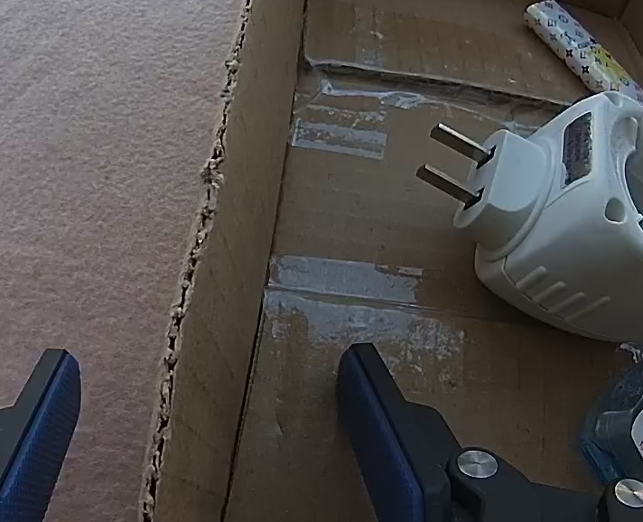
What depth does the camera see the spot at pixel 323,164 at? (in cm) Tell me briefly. Looks like 16.1 cm.
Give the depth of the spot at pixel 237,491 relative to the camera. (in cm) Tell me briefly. 11.6 cm, roughly.
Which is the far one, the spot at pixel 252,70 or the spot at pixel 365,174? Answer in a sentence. That would be the spot at pixel 365,174.
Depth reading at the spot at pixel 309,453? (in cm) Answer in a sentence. It's 12.3 cm away.
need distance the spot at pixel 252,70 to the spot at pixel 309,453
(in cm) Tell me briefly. Straight line: 8.5 cm.
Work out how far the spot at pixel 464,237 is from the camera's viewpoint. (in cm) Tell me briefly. About 15.5 cm.
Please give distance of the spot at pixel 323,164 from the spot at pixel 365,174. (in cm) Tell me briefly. Roughly 1.3 cm in a straight line.
